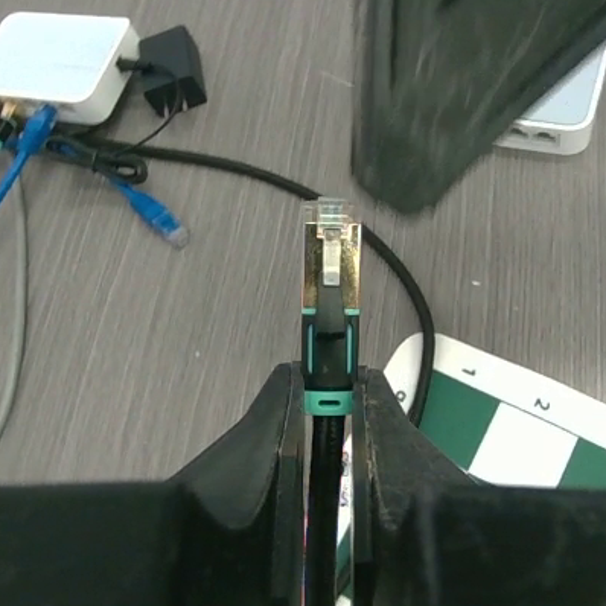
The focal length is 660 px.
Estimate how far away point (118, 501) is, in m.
0.034
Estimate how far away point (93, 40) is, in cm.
42.8
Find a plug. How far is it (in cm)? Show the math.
Pixel: (172, 79)
Endpoints: (158, 34), (183, 109)
Size in the image = √((183 − 158)² + (109 − 34)²) = 79 px
Actual size ≈ 5.3 cm
Distance from the camera = focal length × actual size ÷ size in the image = 660 × 5.3 ÷ 79 = 44.3 cm
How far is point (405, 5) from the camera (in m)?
0.106
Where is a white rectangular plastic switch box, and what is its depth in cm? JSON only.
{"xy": [47, 60], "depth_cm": 42.9}
